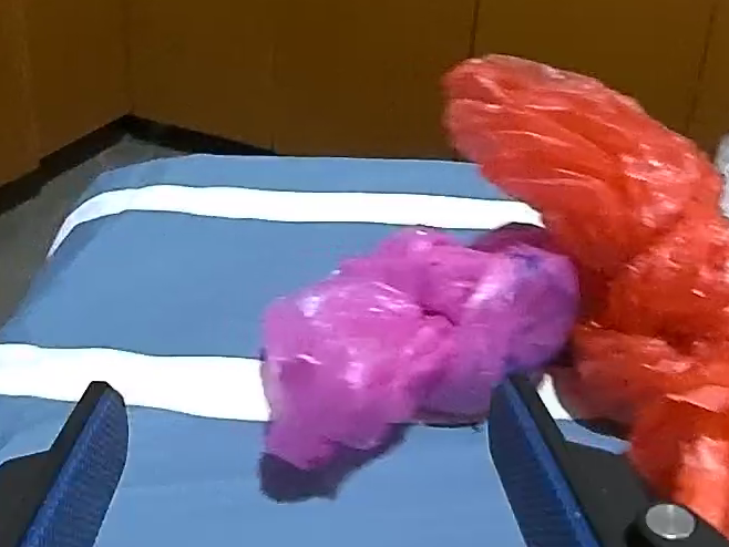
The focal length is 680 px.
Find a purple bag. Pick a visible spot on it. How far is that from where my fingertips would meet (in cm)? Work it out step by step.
Where the fingertips would meet: at (310, 392), depth ≈ 13.1 cm
Purple bag: at (412, 338), depth ≈ 21.3 cm
Ahead = object depth - fingertip depth = 21.3 - 13.1 = 8.2 cm
Right of the fingertips ≈ 3.2 cm
Down from the fingertips ≈ 0.5 cm
Straight-line distance = √(ahead² + right² + down²) = √(8.2² + 3.2² + 0.5²) = 8.8 cm
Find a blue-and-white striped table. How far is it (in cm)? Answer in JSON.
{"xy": [203, 270], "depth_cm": 30.4}
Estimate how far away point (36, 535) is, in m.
0.074
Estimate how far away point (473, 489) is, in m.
0.207
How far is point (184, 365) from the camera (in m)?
0.251
